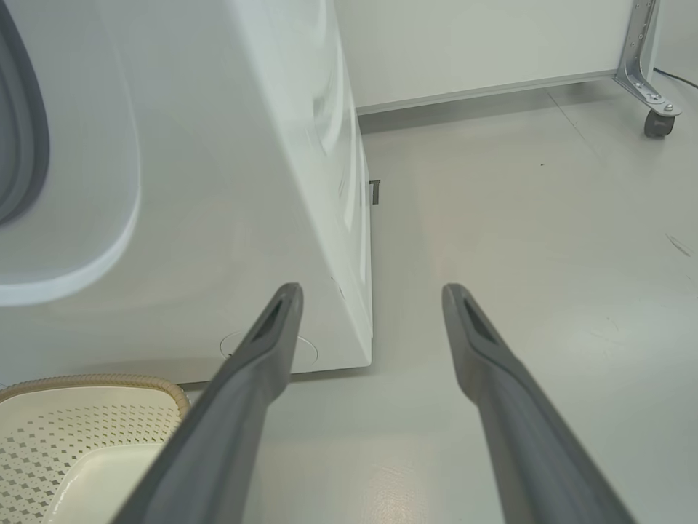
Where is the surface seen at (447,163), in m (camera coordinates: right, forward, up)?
(0.207, 0.762, 0.208)

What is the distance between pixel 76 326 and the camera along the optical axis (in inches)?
14.20

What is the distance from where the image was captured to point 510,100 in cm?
90.5

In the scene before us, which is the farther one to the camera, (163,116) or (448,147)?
(448,147)

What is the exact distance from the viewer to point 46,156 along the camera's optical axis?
0.249 meters

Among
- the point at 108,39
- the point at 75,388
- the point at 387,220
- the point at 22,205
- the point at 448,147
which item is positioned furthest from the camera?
the point at 448,147

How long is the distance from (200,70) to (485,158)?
26.29 inches

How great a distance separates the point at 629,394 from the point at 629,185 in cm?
39.9

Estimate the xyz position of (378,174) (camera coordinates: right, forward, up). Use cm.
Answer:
(6.4, 79.0, 19.0)

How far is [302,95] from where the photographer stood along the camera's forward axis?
280mm

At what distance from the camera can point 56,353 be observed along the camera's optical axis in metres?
0.401

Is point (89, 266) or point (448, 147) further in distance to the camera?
point (448, 147)

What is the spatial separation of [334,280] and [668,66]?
109.4 cm

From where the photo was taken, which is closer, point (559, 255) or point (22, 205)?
point (22, 205)

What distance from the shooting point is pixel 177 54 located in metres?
0.193

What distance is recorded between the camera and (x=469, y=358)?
87 millimetres

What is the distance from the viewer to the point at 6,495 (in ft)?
1.175

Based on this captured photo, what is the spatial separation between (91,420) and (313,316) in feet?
0.951

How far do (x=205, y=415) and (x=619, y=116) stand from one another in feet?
3.210

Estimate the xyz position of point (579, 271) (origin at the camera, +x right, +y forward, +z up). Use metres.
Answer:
(0.329, 0.497, -0.013)

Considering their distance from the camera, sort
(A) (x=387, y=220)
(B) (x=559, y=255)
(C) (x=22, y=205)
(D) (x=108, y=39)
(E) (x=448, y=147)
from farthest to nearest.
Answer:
(E) (x=448, y=147)
(A) (x=387, y=220)
(B) (x=559, y=255)
(C) (x=22, y=205)
(D) (x=108, y=39)

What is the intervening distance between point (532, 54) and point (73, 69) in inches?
31.75

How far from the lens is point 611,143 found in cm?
69.0
